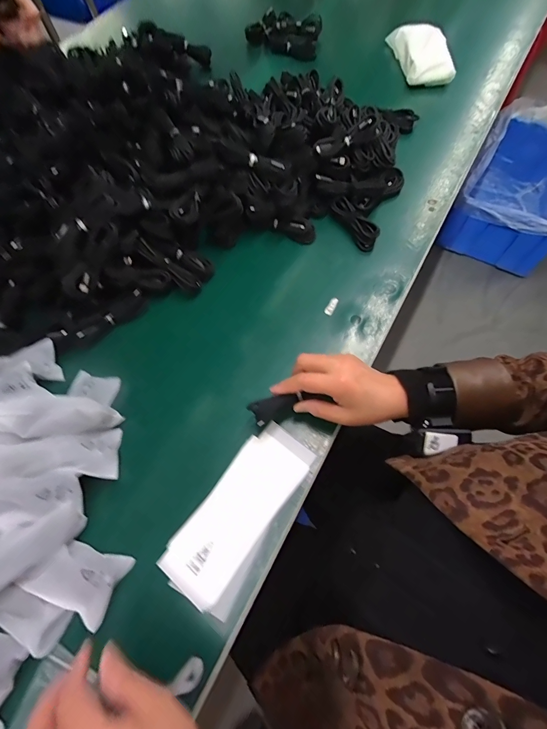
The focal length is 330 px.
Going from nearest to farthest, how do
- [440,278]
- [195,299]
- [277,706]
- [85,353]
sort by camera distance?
1. [277,706]
2. [85,353]
3. [195,299]
4. [440,278]

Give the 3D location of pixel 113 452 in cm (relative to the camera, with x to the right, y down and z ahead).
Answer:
(-19.4, 10.6, 39.6)

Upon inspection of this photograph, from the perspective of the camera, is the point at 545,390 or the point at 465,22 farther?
the point at 465,22

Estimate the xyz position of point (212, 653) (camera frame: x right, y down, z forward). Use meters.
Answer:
(-0.068, 0.324, 0.367)

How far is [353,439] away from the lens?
1.378ft

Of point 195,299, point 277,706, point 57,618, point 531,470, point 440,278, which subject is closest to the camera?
point 531,470

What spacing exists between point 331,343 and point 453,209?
1140 mm

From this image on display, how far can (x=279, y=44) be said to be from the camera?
72.5 cm

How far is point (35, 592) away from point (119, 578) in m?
0.079

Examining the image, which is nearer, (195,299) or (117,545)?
(117,545)

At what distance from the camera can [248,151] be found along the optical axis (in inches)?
19.15

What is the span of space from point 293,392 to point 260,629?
298 millimetres

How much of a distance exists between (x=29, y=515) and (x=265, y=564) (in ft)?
0.846

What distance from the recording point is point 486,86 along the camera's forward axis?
653 mm

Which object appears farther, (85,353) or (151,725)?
(85,353)

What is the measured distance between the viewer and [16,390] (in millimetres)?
406

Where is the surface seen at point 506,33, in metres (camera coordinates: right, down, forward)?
(0.548, -0.779, 0.772)

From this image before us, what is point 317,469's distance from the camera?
39.4 centimetres

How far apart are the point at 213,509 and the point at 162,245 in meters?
0.380

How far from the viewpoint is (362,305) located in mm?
471

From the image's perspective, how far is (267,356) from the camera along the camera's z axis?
0.528 meters

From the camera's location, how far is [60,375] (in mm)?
453

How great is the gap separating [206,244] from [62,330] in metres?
0.243
